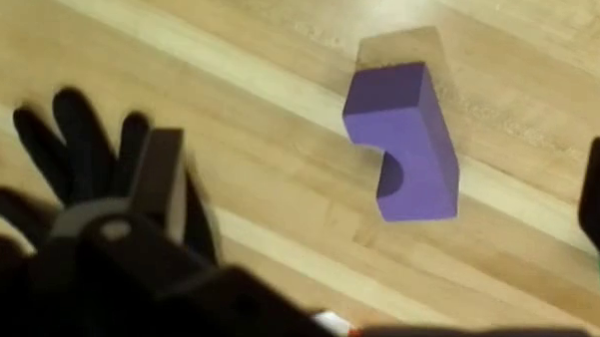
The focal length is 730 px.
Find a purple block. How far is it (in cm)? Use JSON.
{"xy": [395, 124], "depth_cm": 34.8}
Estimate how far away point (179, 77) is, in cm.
42.5
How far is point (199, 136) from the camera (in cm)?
45.0
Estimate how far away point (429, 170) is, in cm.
35.9
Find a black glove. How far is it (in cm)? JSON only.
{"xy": [89, 173], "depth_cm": 47.2}
